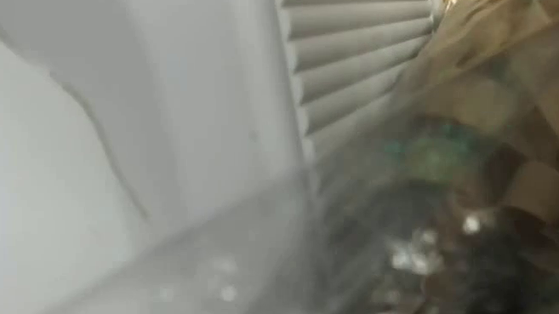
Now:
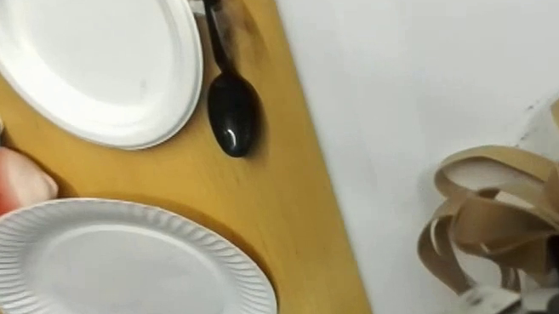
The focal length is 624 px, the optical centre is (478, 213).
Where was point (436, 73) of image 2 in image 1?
out of view
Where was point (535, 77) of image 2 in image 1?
out of view
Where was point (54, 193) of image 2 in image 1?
out of view
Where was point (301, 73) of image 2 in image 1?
out of view
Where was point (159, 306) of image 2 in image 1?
out of view
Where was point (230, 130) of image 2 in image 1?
out of view
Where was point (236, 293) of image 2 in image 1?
out of view
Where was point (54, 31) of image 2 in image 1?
out of view
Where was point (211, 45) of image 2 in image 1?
out of view
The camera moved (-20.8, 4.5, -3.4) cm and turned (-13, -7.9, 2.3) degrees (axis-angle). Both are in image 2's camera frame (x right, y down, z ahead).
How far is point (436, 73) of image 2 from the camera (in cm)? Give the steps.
Same point in image 1: out of view, so can't triangulate
Depth by eye ≈ 22.5 cm
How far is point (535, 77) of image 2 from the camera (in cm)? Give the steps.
Same point in image 1: out of view, so can't triangulate
Depth by eye ≈ 22.0 cm
